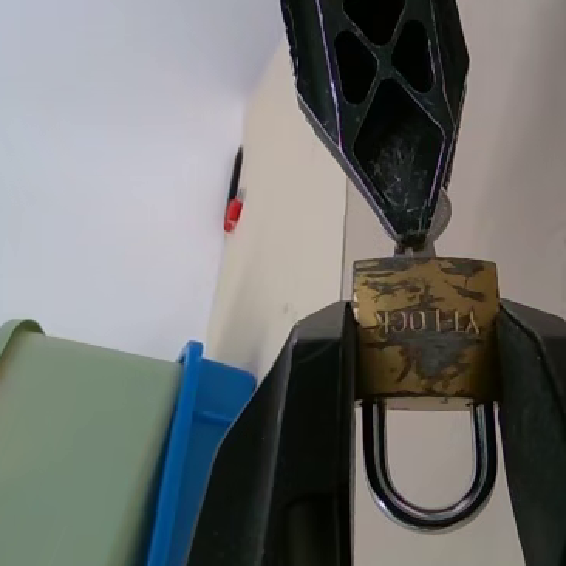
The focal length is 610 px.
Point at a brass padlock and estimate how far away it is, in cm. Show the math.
Location: (426, 311)
Opposite edges: (424, 397), (427, 259)
Size in the image = √((427 − 424)² + (397 − 259)²) = 138 px
Physical size ≈ 2.1 cm
Distance from the camera = focal length × physical size / size in the image = 610 × 2.1 / 138 = 9.3 cm
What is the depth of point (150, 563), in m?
0.38
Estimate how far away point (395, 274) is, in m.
0.09
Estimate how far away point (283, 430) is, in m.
0.07
